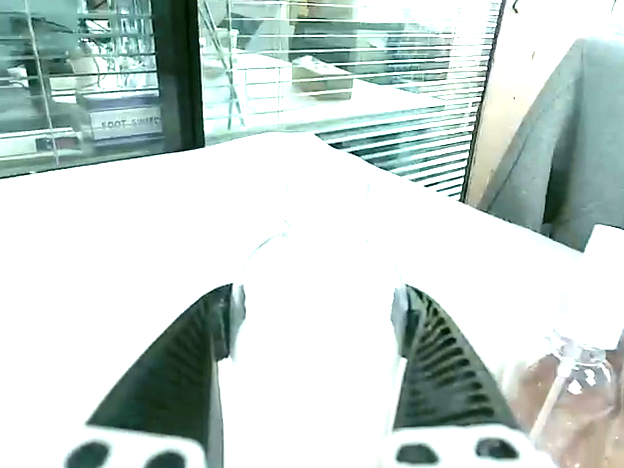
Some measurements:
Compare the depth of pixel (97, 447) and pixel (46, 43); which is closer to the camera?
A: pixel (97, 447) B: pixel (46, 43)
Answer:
A
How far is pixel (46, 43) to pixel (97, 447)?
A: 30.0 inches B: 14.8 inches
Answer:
A
